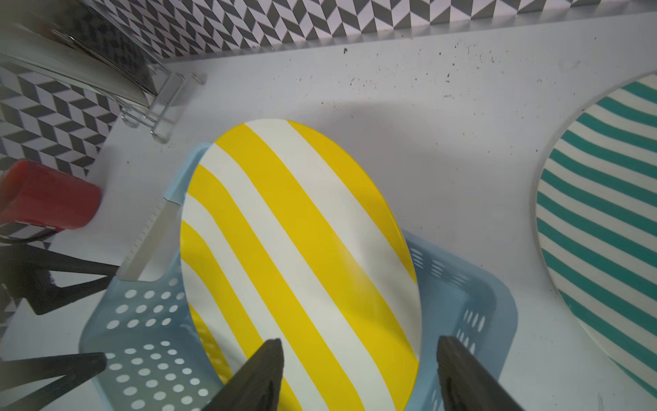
fingertips to the green striped plate at (x=604, y=231), forward component along the gripper's axis only?
9.5 cm.
Where does the green striped plate at (x=604, y=231) sit, left or right, with respect to the gripper?
Right.
